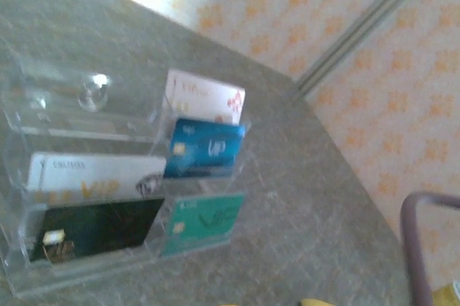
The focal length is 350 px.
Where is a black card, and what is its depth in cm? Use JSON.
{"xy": [97, 227], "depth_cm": 23.5}
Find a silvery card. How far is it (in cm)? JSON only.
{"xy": [93, 174], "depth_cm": 22.1}
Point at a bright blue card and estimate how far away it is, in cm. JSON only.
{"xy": [205, 147], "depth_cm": 30.8}
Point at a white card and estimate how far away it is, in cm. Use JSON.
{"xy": [205, 96], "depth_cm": 30.4}
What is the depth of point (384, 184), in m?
0.796
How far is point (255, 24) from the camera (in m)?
0.705
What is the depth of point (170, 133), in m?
0.274
